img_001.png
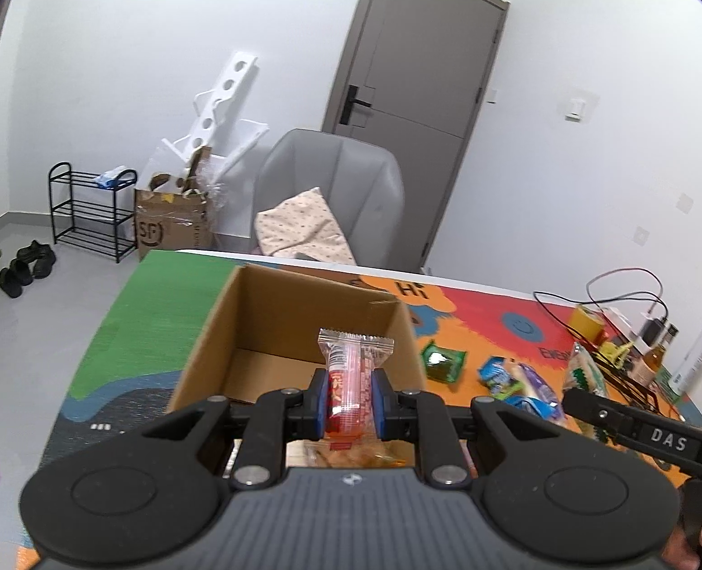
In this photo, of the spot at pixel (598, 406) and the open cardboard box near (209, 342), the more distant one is the open cardboard box near (209, 342).
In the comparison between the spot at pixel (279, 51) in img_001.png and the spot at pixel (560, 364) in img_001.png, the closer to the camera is the spot at pixel (560, 364) in img_001.png.
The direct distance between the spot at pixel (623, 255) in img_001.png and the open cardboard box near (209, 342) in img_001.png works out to 116.7 centimetres.
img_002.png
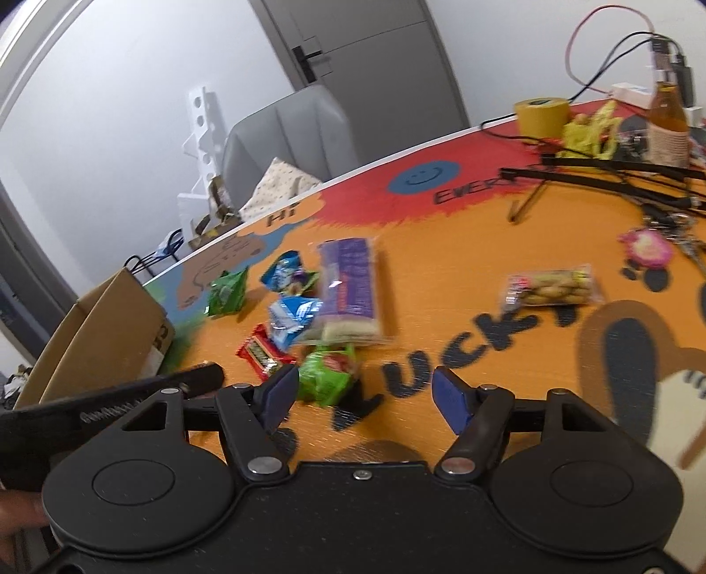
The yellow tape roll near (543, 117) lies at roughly 31.9 centimetres from the camera.
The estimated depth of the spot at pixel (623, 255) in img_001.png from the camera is 82.9 centimetres.
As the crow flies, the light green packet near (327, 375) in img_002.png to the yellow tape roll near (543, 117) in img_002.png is 38.1 centimetres.
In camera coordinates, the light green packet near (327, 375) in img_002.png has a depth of 17.4 centimetres.
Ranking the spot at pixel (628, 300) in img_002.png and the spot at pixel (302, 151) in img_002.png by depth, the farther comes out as the spot at pixel (302, 151) in img_002.png.
